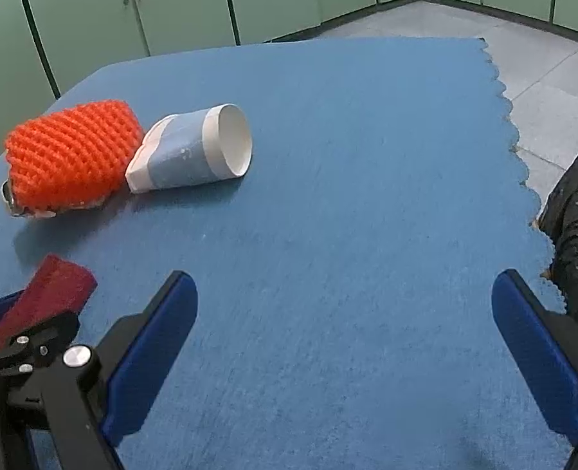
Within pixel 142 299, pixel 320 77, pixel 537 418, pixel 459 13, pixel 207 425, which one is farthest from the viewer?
pixel 459 13

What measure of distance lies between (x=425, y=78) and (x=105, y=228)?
0.980 feet

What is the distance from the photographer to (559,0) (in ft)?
4.449

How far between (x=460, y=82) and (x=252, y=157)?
0.640 ft

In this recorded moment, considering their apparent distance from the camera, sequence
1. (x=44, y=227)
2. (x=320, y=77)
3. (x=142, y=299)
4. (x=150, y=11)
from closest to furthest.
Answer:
1. (x=142, y=299)
2. (x=44, y=227)
3. (x=320, y=77)
4. (x=150, y=11)

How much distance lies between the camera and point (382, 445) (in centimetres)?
13.6

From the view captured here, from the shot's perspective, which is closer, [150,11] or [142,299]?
[142,299]

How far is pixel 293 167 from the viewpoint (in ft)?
0.885

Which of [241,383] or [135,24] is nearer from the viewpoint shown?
[241,383]

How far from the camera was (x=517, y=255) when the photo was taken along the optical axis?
0.582 ft

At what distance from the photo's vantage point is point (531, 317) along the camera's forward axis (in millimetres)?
81

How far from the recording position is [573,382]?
6.0 cm

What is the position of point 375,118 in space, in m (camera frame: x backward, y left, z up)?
(-0.293, -0.067, 0.090)

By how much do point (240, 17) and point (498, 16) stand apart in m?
1.433

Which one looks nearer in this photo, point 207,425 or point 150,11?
point 207,425

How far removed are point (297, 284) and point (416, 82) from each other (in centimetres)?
22.9

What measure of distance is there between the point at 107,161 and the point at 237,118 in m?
0.097

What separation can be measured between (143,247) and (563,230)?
9.63 inches

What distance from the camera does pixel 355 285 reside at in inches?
7.62

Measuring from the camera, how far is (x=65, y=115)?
24.2 cm

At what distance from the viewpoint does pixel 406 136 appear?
27.0 cm

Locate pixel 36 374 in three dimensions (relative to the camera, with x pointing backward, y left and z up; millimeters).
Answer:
(-70, 56, -32)

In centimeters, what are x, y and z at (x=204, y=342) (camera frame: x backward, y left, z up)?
(-18.7, 4.2, -5.3)
